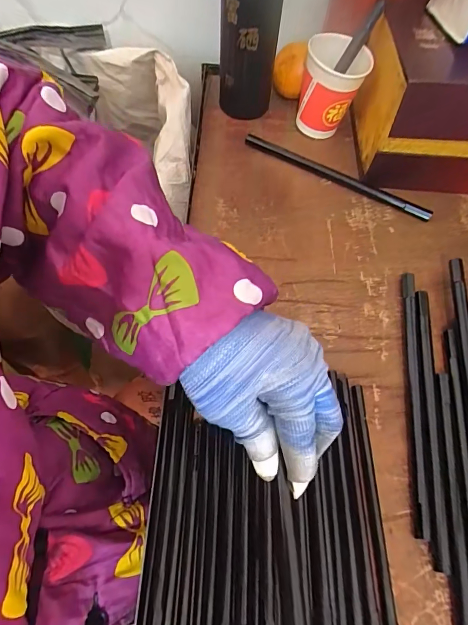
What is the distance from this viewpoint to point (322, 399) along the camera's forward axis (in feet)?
0.660

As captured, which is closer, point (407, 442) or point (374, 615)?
point (374, 615)

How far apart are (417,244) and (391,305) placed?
0.088 m

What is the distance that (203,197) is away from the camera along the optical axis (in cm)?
41.0

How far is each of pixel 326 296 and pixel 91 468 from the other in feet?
0.889

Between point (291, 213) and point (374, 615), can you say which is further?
point (291, 213)

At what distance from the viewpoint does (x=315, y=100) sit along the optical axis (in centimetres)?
42.1

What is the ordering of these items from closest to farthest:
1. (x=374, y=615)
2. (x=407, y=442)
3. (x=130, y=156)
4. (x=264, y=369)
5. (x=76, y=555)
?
(x=264, y=369)
(x=130, y=156)
(x=374, y=615)
(x=76, y=555)
(x=407, y=442)

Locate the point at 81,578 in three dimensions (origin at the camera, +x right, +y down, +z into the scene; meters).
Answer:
(-0.114, 0.199, 0.273)

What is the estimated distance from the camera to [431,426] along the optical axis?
30.6 cm

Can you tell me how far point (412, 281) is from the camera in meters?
0.363

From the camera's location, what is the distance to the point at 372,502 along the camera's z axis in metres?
0.280

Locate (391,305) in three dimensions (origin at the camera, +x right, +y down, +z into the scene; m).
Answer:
(0.155, -0.007, 0.358)

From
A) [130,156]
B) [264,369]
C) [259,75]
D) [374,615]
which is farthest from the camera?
[259,75]

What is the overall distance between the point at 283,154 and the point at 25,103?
0.967ft

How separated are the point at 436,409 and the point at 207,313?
239mm

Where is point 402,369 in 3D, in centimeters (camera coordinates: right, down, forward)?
(15.2, 5.1, 32.9)

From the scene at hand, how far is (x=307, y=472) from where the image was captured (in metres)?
0.198

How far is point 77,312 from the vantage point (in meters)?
0.242

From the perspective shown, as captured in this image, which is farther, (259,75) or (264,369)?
(259,75)

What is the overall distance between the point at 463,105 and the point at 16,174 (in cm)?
36.7

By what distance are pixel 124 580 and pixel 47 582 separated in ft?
0.184

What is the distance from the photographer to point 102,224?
198mm
